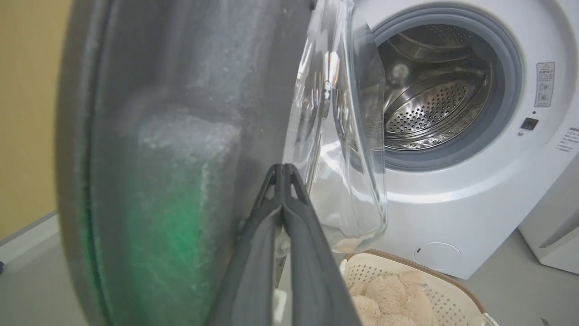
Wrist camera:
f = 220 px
Q: Give the range difference of the point at (419, 254) relative to the point at (410, 266). Roughly is fine. Don't use digits.
A: twelve centimetres
Q: Please report the distance between the lens and the point at (382, 34). Roughly is fine. Don't use digits.
A: forty-two centimetres
Q: Of the point at (464, 265) and the point at (472, 17), which lies nearer to the camera?
A: the point at (472, 17)
Q: depth from camera for the point at (371, 295)
Roughly is fine. Don't use digits.
A: forty-nine centimetres
Q: Quick one: depth of the point at (474, 235)? Roughly is fine. Don't use digits.
A: fifty-three centimetres
Q: how far away is the point at (410, 266) from the point at (371, 295)
Roughly is fine. Don't use digits.
A: twelve centimetres
